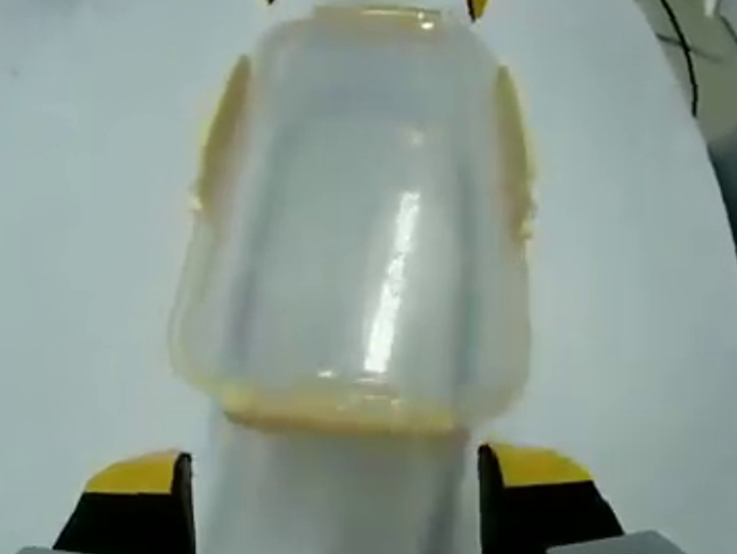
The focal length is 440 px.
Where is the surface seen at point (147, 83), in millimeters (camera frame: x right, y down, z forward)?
(-158, -138, 263)

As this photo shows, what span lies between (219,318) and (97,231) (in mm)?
97

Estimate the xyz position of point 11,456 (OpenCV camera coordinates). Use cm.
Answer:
(-18.8, 10.1, 16.1)

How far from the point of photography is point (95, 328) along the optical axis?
0.19 meters

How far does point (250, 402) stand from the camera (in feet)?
0.59

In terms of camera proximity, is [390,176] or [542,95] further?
[542,95]

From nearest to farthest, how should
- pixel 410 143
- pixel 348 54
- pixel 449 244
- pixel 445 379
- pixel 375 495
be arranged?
pixel 375 495 → pixel 445 379 → pixel 449 244 → pixel 410 143 → pixel 348 54

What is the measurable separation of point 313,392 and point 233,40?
25.6cm

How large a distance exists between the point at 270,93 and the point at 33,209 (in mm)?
176

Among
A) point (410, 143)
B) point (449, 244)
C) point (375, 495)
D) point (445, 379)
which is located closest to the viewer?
point (375, 495)

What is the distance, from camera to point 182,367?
187 millimetres

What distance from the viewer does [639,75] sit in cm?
27.5

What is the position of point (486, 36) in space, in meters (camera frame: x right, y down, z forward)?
(0.092, -0.177, 0.282)

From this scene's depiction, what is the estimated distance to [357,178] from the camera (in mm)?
228

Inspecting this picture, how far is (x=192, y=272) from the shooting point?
206mm

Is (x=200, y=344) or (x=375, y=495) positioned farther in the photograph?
(x=200, y=344)

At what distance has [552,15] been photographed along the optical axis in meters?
0.30

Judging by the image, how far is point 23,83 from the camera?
0.28 metres

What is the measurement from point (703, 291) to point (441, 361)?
169mm

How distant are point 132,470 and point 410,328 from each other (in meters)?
0.14

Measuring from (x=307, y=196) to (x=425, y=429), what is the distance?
0.13 metres

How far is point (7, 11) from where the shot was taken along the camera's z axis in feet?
1.16
